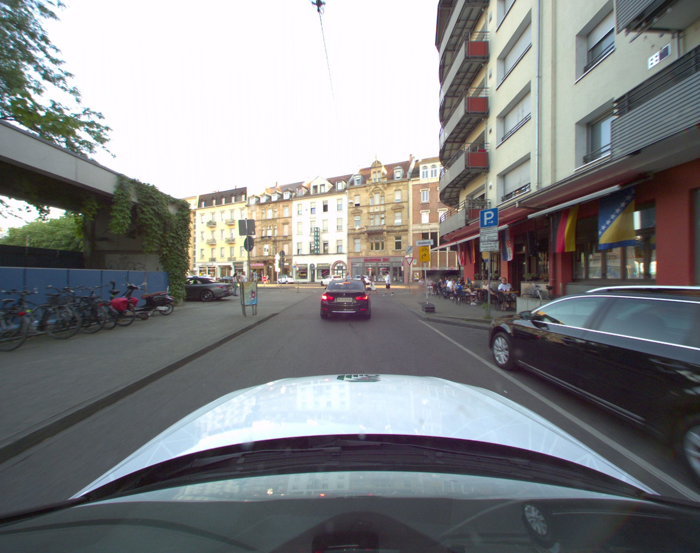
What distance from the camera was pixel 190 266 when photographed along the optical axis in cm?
1287

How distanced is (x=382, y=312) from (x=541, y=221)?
7.10 meters

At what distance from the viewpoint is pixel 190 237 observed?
12.9 metres

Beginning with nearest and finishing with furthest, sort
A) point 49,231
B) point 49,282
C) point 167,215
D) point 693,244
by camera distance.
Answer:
point 693,244, point 49,282, point 167,215, point 49,231

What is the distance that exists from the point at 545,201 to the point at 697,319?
321 inches

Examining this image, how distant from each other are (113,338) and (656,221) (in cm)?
1309

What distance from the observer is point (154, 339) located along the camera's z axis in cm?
597

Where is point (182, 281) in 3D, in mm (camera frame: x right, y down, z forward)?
(-8204, 299, 12481)

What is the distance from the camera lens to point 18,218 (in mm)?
13336

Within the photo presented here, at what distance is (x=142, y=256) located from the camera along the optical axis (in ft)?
40.5

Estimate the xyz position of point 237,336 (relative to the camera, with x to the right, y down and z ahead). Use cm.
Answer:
(-310, 161, 694)

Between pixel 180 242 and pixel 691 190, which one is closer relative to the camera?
pixel 691 190

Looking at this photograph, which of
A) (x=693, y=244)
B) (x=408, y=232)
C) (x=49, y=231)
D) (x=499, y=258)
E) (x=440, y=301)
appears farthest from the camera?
(x=408, y=232)

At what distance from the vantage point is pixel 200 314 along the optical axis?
9.95 m

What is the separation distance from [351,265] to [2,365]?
42.1 metres

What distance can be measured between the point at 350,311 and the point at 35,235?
38.3 m

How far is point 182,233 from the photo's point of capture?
40.4ft

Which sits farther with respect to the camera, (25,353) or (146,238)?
(146,238)

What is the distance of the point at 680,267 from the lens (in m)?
5.82

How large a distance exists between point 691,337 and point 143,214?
14025mm

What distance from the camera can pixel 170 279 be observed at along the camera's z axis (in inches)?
469

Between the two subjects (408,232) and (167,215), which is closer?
(167,215)

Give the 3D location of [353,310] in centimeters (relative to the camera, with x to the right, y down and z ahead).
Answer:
(-3, 116, 860)
